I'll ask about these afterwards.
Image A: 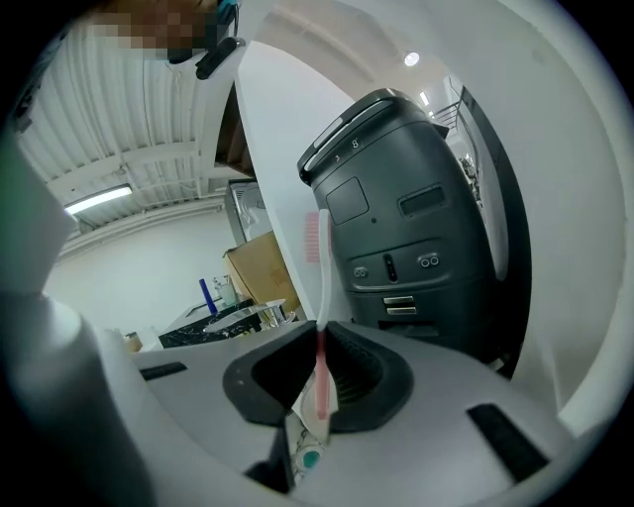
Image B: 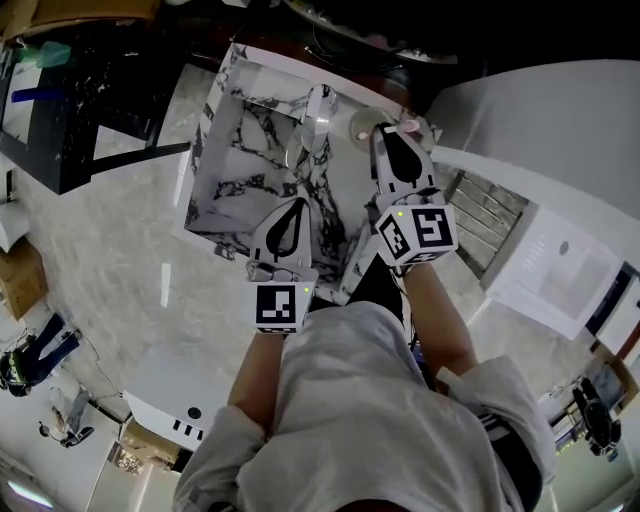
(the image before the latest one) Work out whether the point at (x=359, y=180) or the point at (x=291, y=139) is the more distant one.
Farther: the point at (x=291, y=139)

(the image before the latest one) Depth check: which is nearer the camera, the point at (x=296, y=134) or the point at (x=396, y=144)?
That would be the point at (x=396, y=144).

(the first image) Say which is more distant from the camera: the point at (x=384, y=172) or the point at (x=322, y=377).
The point at (x=384, y=172) is the farther one.

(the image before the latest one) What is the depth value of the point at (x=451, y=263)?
Depth: 12.6 inches.

